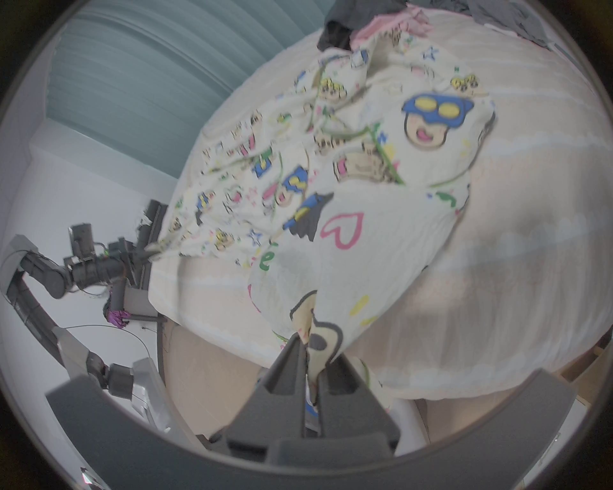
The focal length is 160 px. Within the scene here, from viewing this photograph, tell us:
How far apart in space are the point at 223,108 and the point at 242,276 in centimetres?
113.5

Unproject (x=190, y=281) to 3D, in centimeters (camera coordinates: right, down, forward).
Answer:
(-23.3, 7.2, 28.9)

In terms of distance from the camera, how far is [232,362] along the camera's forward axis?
75.8 centimetres

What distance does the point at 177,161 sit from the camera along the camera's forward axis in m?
1.696

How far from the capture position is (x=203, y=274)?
25.6cm

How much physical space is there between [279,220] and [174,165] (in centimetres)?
262.3

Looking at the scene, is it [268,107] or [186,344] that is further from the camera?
[186,344]

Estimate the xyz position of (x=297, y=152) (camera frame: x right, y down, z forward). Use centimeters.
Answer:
(-1.0, -10.1, 16.6)

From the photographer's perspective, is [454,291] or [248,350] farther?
[248,350]

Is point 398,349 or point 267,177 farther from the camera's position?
point 267,177

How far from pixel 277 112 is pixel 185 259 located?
1.205 feet

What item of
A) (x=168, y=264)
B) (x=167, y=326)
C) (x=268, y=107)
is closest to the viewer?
(x=268, y=107)

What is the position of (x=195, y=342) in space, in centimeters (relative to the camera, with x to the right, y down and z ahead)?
(-89.5, 78.4, 106.0)

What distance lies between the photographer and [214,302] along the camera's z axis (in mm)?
218

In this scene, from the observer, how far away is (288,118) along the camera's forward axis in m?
0.209

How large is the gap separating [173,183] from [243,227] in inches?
106.74

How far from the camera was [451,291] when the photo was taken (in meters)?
0.079

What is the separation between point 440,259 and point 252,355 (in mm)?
208

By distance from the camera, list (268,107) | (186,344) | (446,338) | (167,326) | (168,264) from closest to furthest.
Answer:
(446,338) → (268,107) → (168,264) → (186,344) → (167,326)

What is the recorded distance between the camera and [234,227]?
0.204 meters

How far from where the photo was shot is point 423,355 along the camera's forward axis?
79 millimetres

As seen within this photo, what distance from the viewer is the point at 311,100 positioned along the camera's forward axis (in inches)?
7.36

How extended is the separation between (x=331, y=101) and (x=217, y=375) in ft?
4.415
